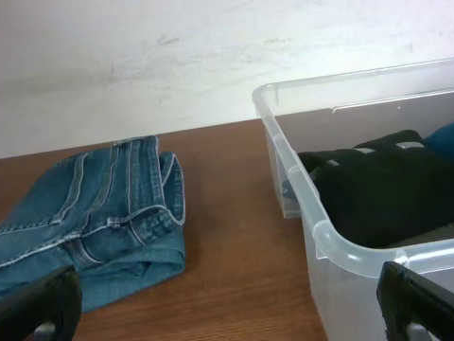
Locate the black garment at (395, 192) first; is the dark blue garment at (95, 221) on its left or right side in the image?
left
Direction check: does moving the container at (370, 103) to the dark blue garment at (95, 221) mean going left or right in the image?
left
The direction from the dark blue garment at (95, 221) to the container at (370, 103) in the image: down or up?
up
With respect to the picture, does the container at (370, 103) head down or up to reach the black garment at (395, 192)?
down
